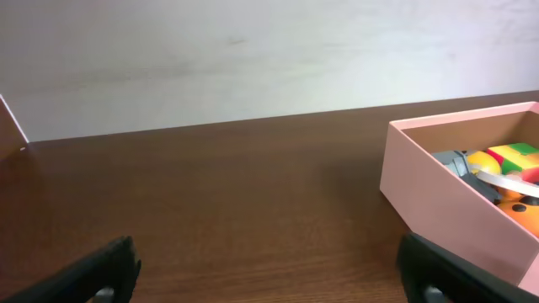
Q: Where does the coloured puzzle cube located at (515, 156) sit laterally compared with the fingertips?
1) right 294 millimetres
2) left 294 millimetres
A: 1
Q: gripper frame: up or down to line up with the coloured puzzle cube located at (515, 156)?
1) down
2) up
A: 1
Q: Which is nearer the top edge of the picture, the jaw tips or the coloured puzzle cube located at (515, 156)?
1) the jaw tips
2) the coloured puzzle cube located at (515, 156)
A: 2
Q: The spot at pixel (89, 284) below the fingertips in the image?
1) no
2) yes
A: 2
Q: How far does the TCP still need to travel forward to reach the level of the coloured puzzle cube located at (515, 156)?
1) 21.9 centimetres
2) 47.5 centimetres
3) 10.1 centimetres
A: 1
